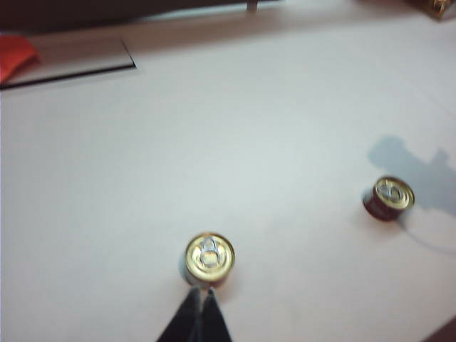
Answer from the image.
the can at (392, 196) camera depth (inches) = 17
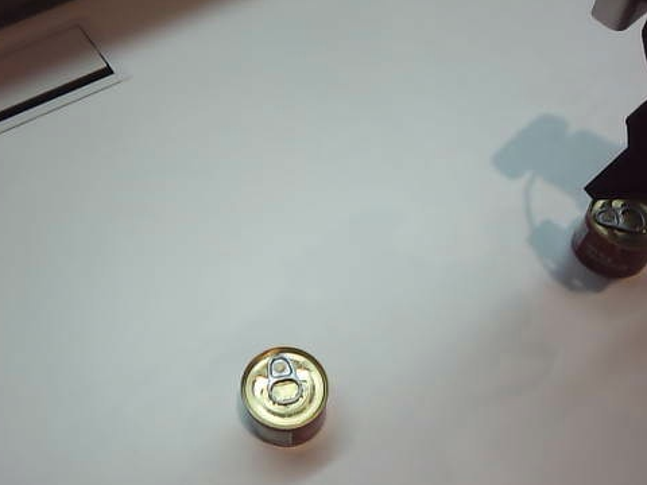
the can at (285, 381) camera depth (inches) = 14
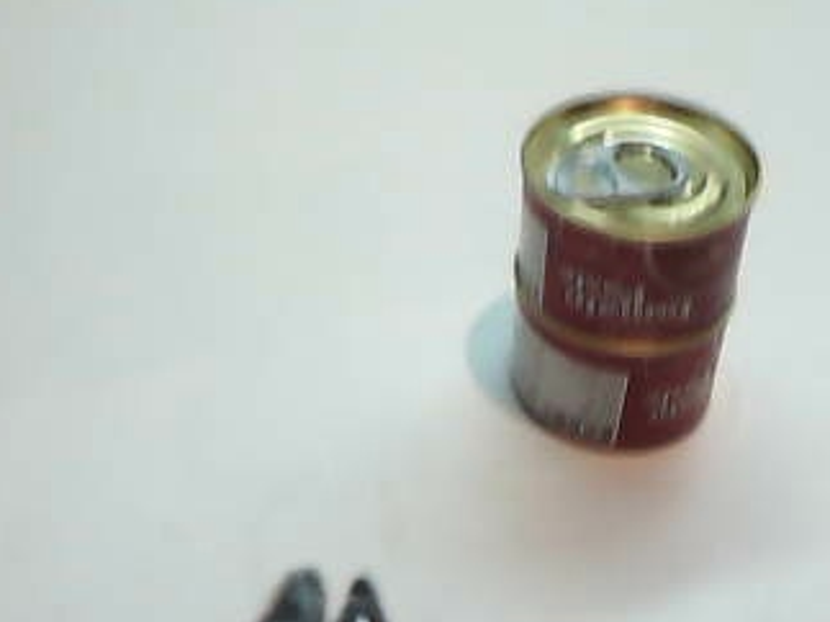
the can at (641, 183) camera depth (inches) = 10
